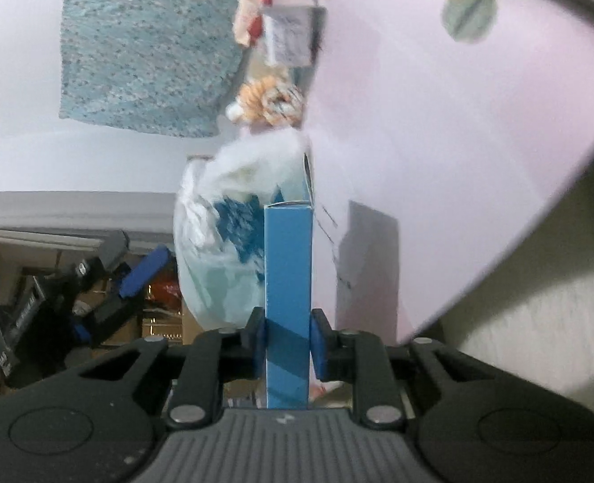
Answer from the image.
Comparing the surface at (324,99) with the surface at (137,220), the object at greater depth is the surface at (137,220).
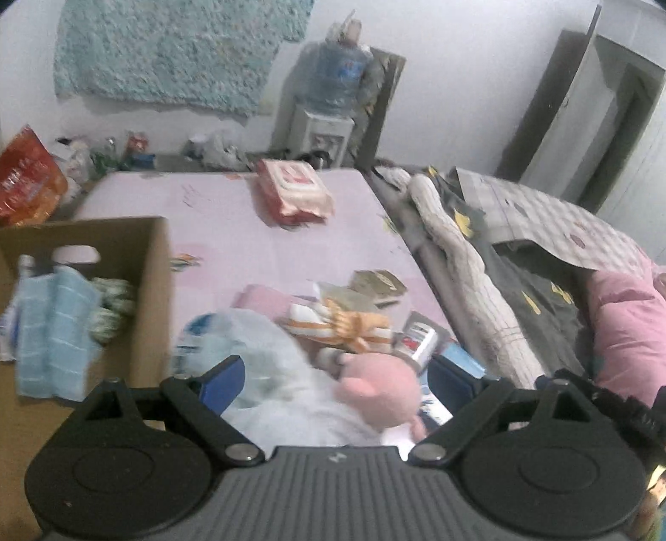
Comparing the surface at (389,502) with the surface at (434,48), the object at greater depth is the surface at (434,48).
